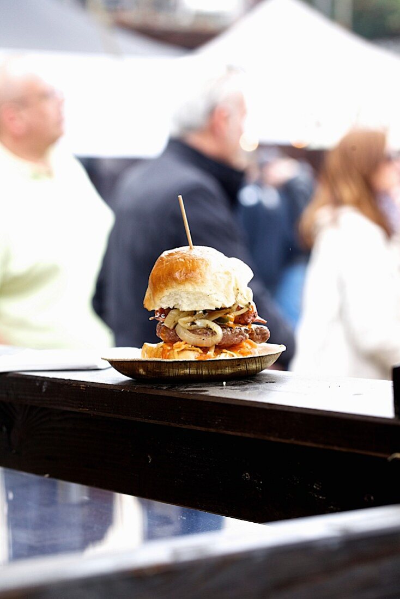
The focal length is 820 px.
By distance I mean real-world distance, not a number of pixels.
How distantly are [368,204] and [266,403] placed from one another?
267 cm

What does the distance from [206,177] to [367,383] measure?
2299 millimetres

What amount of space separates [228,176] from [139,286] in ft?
2.26

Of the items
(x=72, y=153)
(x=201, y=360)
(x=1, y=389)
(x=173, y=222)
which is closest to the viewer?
(x=201, y=360)

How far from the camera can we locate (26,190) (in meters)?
3.89

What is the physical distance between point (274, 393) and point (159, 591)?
32.7 inches

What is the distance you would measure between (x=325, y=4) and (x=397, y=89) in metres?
1.07

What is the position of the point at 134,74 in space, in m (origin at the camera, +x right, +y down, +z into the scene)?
(-0.39, -1.35, 4.95)

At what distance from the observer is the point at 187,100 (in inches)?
155

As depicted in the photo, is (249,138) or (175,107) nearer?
(175,107)

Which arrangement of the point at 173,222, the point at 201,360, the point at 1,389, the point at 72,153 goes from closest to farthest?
the point at 201,360 < the point at 1,389 < the point at 173,222 < the point at 72,153

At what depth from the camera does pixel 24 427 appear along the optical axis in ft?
6.82

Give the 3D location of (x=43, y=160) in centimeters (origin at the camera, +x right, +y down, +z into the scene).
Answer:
(-77, -68, 403)

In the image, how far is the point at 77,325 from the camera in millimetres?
3881

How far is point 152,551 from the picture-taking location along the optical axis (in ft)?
2.44

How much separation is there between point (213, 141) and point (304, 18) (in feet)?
6.11

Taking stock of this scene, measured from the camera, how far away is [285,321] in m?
3.76

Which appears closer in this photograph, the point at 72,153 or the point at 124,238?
the point at 124,238

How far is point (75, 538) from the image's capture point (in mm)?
1641

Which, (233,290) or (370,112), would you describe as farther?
(370,112)

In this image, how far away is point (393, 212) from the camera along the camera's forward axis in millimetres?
4270

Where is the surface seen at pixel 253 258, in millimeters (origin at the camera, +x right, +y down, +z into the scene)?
(355, -275, 5508)

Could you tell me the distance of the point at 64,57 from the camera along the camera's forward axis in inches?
186
